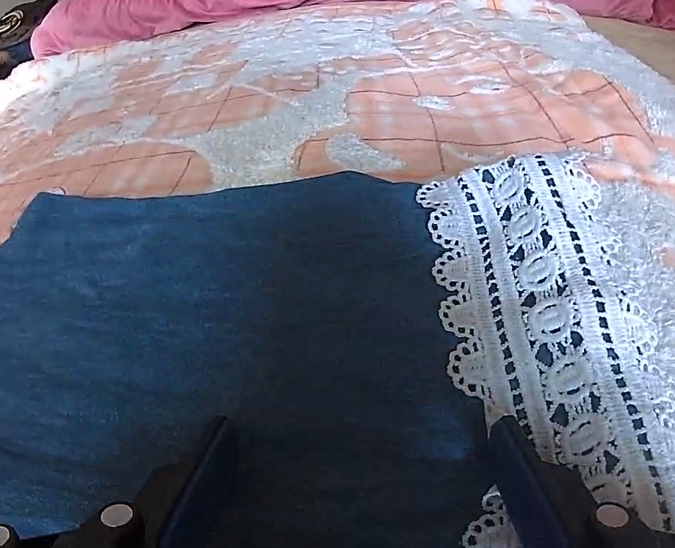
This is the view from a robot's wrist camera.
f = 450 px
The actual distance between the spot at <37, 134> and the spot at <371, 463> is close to 49 cm.
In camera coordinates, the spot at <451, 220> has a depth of 16 cm.
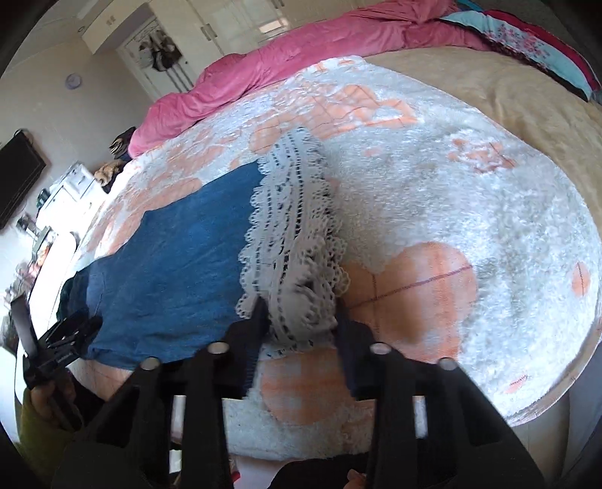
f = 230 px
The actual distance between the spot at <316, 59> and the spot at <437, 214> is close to 70 cm.
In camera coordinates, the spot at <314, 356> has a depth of 11 cm.
